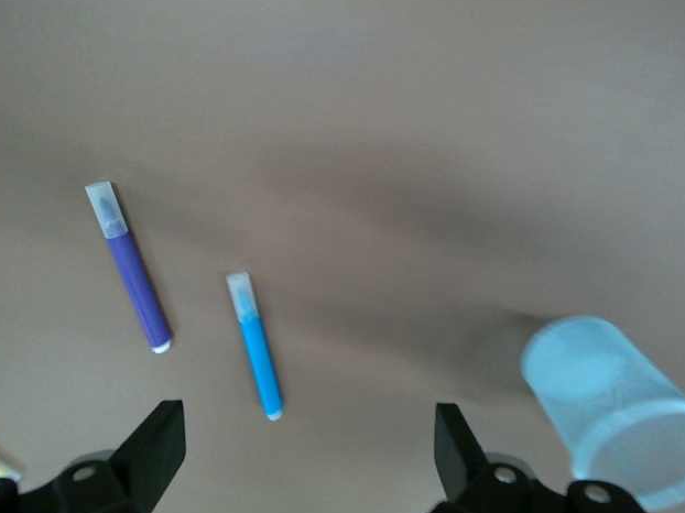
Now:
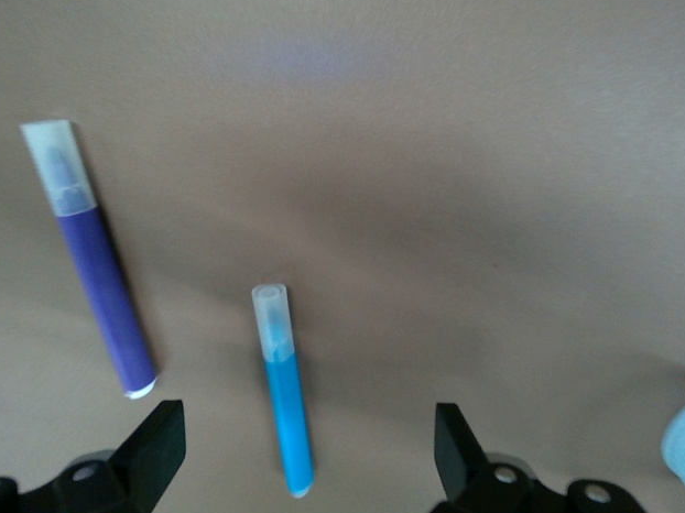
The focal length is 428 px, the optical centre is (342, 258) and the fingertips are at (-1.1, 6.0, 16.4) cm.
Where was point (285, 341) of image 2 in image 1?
[251, 308]
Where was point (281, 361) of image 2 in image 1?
[249, 321]
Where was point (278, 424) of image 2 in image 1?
[253, 369]
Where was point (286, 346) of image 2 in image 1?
[251, 311]
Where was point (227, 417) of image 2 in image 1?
[220, 364]
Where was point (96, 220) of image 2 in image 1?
[128, 240]
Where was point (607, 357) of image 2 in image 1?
[467, 310]
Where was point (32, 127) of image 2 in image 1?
[90, 187]
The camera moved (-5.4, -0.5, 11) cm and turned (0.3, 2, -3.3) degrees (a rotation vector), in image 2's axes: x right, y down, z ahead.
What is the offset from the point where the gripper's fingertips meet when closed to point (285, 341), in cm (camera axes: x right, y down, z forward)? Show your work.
Match in image 1: (251, 308)
Lens distortion: small
Corrected for the turn = (251, 308) rotated by (-0.3, -2, 3.3) degrees = (232, 305)
Parallax in x = 232 − 285 = -53 px
Pixels from centre = 232 − 342 = -110 px
Depth = (focal length × move right − pixels from centre × move ahead) / parallax = (428 × (-5.4) − (-110) × 11) / (-53) = (-2311.2 − (-1210)) / (-53) = -1101.2 / (-53) = 20.8 cm
Right of the camera = (x − centre x) × depth / focal length = (285 − 342) × 20.8 / 428 = -2.8 cm
Down from the camera = (y − centre y) × depth / focal length = (341 − 258) × 20.8 / 428 = 4.0 cm
From the fingertips = (right, down, depth) − fingertips = (-2.8, 4.0, 20.8) − (-1.1, 6.0, 16.4) = (-1.7, -2.0, 4.4) cm
Between the fingers? no
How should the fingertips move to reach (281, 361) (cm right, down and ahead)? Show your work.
Match in image 1: (249, 321)
Lens distortion: small
Corrected for the turn = (249, 321) rotated by (-0.3, -2, 3.3) degrees = (230, 318)
Parallax in x = 230 − 281 = -51 px
Pixels from centre = 230 − 342 = -112 px
Depth = (focal length × move right − pixels from centre × move ahead) / parallax = (428 × (-5.4) − (-112) × 11) / (-51) = (-2311.2 − (-1232)) / (-51) = -1079.2 / (-51) = 21.2 cm
Right of the camera = (x − centre x) × depth / focal length = (281 − 342) × 21.2 / 428 = -3.0 cm
Down from the camera = (y − centre y) × depth / focal length = (361 − 258) × 21.2 / 428 = 5.1 cm
From the fingertips = (right, down, depth) − fingertips = (-3.0, 5.1, 21.2) − (-1.1, 6.0, 16.4) = (-1.9, -0.9, 4.8) cm
Between the fingers? no
